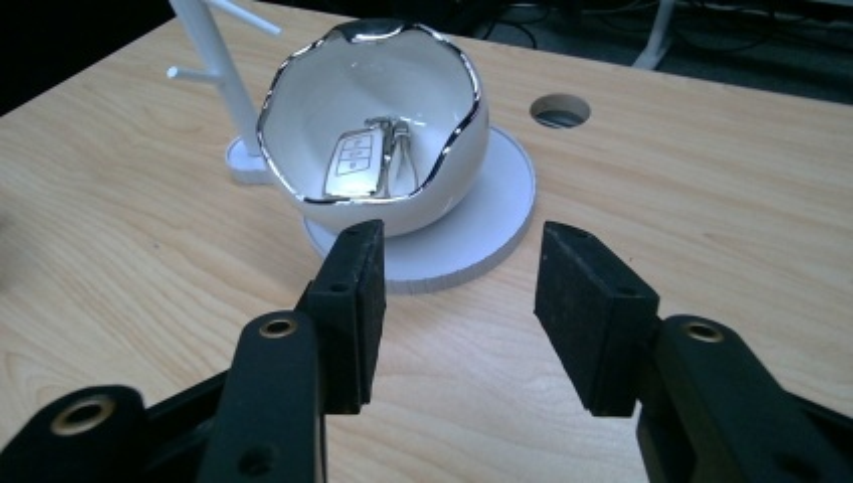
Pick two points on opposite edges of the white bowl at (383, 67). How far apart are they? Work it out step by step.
True size ≈ 13.3 cm
Edge pixels: (258, 127), (487, 127)
Size in the image = 487 - 258 = 229 px
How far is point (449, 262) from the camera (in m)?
0.268
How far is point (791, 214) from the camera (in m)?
0.278
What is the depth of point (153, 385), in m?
0.256
